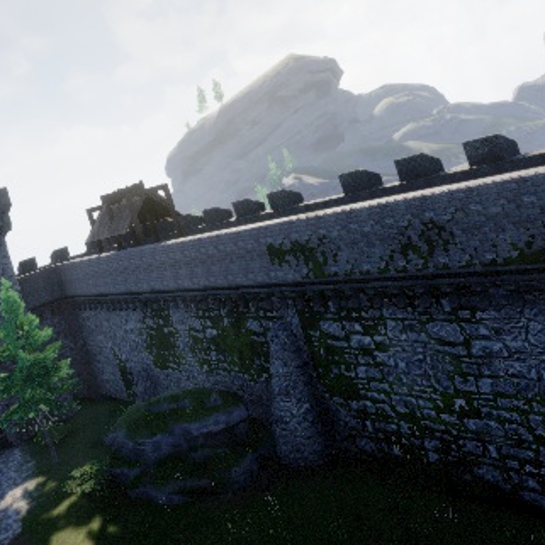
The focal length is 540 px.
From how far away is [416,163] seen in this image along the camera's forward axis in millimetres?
22106

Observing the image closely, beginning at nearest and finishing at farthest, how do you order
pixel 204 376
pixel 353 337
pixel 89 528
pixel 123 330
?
pixel 353 337 < pixel 89 528 < pixel 204 376 < pixel 123 330

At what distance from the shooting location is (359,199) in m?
24.3

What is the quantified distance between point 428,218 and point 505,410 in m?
6.54

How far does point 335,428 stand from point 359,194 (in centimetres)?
1008

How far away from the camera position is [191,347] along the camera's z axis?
31802 mm

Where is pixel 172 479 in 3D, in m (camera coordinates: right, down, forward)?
(-4.51, 8.78, 25.16)

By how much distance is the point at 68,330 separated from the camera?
4304 cm

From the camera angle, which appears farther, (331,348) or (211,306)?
(211,306)

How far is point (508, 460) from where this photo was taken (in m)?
19.8

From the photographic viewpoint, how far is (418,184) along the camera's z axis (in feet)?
72.5

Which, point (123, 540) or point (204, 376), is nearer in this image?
point (123, 540)

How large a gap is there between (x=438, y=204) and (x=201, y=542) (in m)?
15.1

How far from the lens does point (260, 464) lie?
2595 centimetres

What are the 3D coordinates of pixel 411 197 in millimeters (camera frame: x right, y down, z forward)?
(4391, -2493, 17907)

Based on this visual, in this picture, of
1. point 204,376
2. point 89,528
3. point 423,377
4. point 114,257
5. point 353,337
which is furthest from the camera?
point 114,257

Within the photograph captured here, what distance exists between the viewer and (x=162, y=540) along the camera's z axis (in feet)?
74.3

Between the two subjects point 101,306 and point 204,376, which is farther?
point 101,306

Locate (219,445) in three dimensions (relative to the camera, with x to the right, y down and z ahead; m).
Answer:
(-2.52, 7.54, 25.94)

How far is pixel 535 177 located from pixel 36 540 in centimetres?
2424

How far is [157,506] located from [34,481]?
9858mm

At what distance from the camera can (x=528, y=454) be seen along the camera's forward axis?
756 inches

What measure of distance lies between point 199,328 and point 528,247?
18.6 meters
